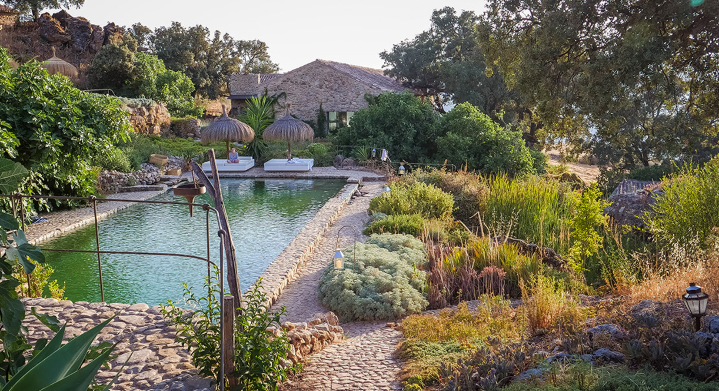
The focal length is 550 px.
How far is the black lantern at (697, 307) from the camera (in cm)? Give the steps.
Endpoints: (692, 282), (697, 331)
Physical size: about 32.6 cm
Size in the image = sqrt((697 - 692)^2 + (331 - 282)^2) = 49 px
Distance = focal length * physical size / size in the image = 550 * 32.6 / 49 = 365.9 cm
